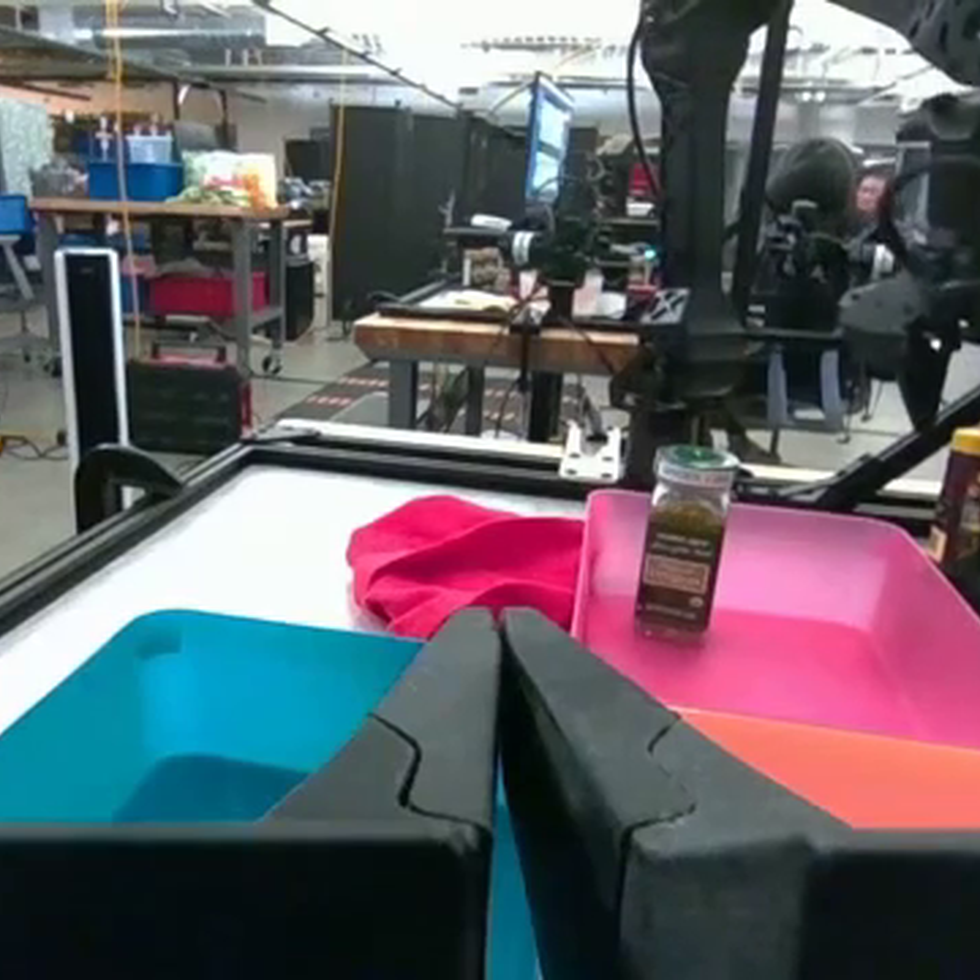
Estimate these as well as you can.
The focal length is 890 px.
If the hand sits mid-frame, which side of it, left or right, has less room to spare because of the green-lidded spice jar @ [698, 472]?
right

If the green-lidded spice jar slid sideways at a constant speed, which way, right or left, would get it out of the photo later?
left

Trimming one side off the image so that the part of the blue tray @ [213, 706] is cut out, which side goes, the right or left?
left

